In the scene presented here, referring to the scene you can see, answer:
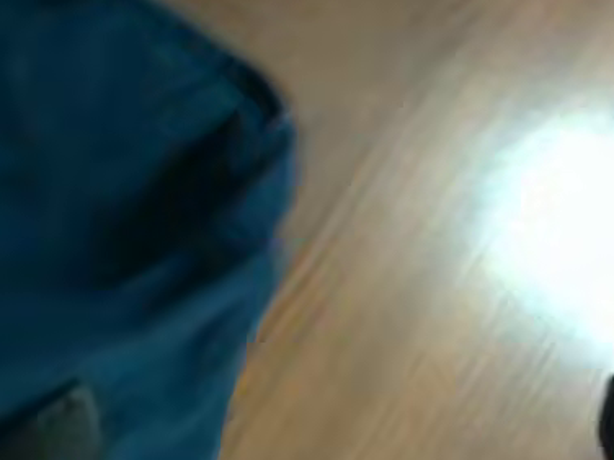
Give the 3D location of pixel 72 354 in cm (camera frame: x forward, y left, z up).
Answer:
(24.2, 10.2, -5.5)

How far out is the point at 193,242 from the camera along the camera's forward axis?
257mm

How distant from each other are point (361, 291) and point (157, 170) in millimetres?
116

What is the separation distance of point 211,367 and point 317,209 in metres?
0.092

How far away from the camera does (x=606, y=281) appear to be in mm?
295

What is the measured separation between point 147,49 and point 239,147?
0.063m

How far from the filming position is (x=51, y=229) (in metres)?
0.249

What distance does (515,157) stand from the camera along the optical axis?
0.947ft

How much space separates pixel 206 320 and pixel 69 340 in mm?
59

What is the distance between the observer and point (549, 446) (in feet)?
0.935

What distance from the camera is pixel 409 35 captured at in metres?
0.281

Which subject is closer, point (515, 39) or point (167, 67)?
point (167, 67)

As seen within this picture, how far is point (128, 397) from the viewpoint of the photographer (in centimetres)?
24.7

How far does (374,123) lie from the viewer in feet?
0.907

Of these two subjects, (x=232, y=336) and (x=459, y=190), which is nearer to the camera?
(x=232, y=336)

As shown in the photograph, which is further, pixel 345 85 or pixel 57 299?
pixel 345 85

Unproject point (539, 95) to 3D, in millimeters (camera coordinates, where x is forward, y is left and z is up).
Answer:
(292, -134, 78)

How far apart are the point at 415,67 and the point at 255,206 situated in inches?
4.52

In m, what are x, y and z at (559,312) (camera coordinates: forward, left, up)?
(0.289, -0.143, -0.047)

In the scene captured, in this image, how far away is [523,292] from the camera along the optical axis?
0.286 meters

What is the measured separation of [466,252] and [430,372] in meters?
0.067
